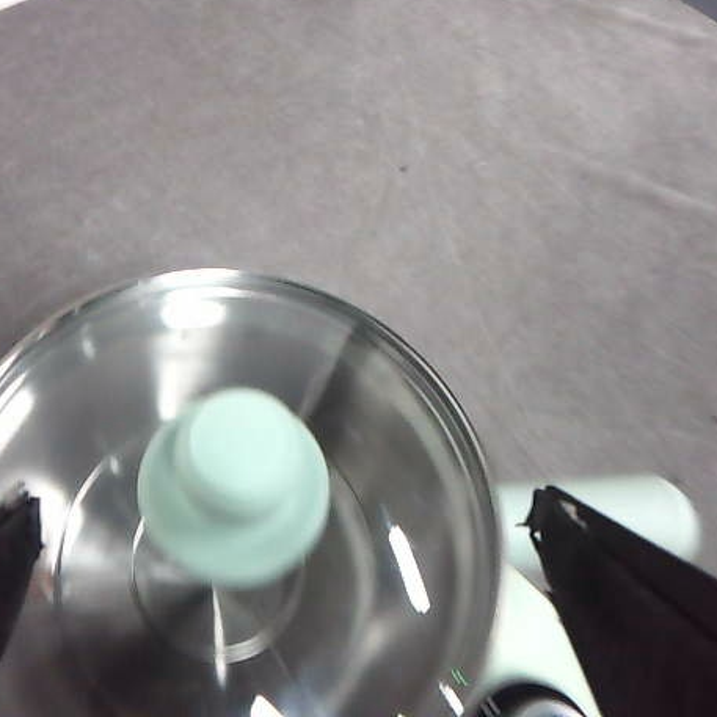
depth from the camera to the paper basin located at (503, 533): Not visible.
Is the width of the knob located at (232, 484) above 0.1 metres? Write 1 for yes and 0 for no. 0
